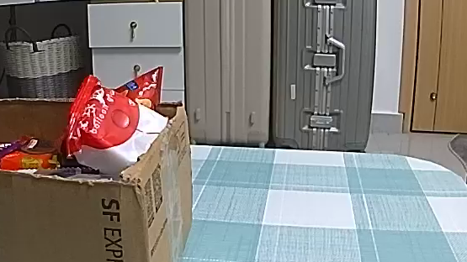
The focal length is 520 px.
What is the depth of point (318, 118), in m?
1.722
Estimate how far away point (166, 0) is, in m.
1.716
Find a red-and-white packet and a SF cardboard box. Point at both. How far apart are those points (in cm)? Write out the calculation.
Red-and-white packet: pixel (112, 128), depth: about 29.8 cm
SF cardboard box: pixel (75, 258), depth: about 24.1 cm
Gap across the image: about 6.5 cm
Depth gap = 29.8 - 24.1 = 5.7 cm
Straight-line distance = sqrt(gap across the image^2 + depth gap^2) = sqrt(6.5^2 + 5.7^2) = 8.6 cm
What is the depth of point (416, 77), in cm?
211.2
